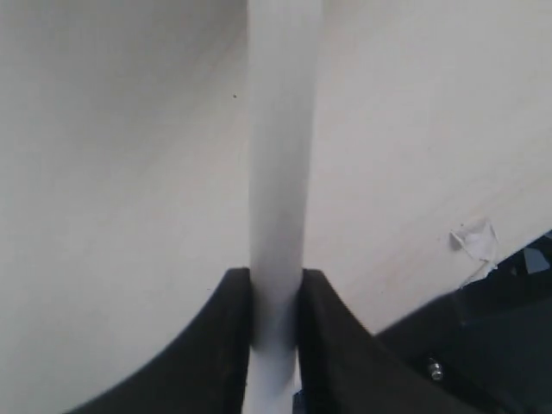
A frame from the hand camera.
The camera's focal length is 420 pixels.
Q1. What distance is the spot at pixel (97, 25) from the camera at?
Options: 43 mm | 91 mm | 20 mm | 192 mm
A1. 192 mm

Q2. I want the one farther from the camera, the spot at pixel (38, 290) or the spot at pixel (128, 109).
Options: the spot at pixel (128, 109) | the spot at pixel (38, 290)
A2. the spot at pixel (38, 290)

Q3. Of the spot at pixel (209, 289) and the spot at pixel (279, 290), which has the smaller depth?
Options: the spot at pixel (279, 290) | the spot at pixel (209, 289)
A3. the spot at pixel (279, 290)

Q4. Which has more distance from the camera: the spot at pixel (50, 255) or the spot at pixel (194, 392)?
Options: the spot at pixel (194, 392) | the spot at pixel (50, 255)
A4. the spot at pixel (50, 255)

